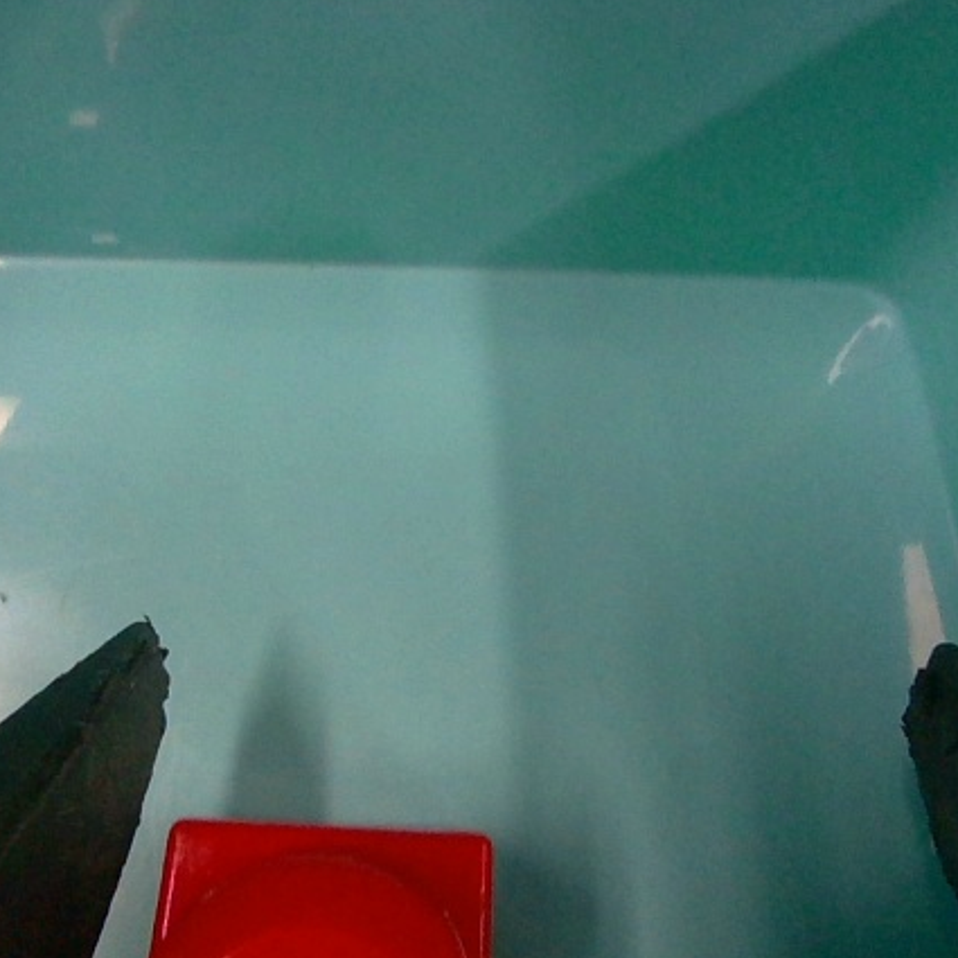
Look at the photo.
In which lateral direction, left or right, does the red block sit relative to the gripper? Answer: Left.
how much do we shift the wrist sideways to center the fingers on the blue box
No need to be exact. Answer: 2 centimeters to the left.
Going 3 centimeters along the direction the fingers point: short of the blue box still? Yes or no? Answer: Yes.
